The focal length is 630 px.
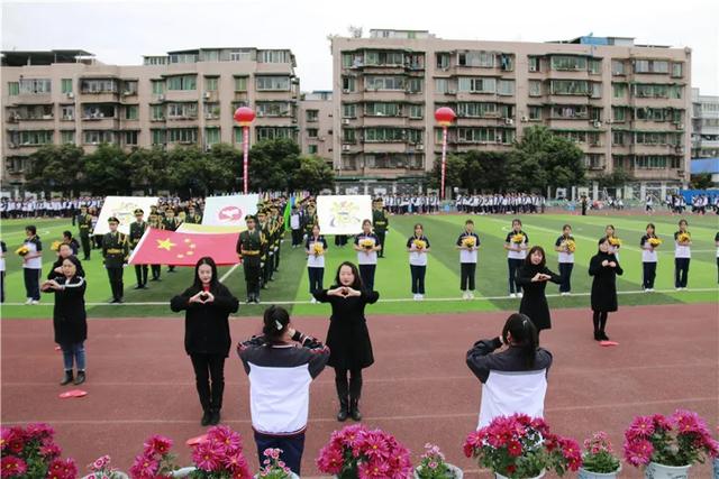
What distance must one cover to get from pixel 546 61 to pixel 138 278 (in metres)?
62.0

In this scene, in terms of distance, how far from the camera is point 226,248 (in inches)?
617

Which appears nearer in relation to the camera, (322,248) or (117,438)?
(117,438)

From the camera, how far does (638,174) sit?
71688 mm

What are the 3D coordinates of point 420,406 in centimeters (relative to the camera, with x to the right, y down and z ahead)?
(78, 212, 798)

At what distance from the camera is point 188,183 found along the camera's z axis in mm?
60062

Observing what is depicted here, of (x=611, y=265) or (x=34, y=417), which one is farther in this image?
(x=611, y=265)

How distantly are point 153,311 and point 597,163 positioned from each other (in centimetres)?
6636

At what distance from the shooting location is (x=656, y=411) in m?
7.79

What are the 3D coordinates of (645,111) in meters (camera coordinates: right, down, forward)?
(32.47, -14.55, 71.56)

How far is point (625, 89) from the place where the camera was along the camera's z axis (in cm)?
7125

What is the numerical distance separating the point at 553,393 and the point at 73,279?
688 centimetres

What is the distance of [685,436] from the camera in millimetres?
4758

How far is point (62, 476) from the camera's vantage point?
4.29 m

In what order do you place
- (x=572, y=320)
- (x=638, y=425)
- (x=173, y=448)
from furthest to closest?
(x=572, y=320) → (x=173, y=448) → (x=638, y=425)

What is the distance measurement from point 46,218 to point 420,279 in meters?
40.5

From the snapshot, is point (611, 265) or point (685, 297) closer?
point (611, 265)

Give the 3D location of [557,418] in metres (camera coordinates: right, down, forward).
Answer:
(2.36, 2.14, 7.51)

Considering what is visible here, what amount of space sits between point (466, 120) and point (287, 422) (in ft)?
214

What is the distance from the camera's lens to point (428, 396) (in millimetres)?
8336

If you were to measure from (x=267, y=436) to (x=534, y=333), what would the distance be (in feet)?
7.95

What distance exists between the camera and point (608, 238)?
1191 cm

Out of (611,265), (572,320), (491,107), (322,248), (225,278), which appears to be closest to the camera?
(611,265)
